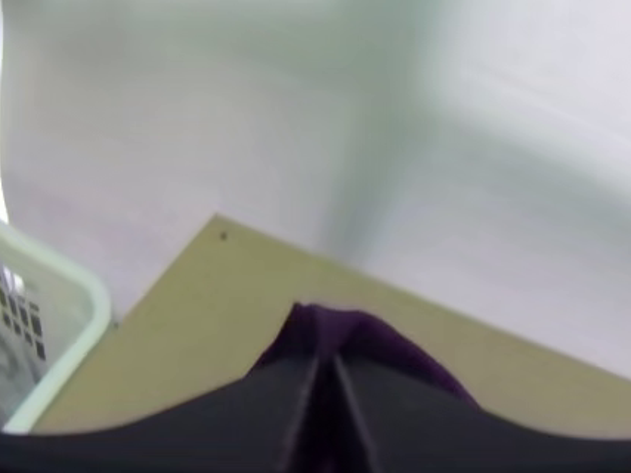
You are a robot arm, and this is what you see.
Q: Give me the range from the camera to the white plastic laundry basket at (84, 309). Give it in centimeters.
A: 42.5 centimeters
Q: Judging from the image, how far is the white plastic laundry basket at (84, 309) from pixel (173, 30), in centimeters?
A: 29.5 centimeters
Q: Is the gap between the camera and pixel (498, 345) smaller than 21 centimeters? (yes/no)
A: No
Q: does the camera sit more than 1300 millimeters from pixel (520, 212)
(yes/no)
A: No
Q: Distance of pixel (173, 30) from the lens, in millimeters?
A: 490 millimeters
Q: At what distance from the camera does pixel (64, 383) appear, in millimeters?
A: 343 millimeters
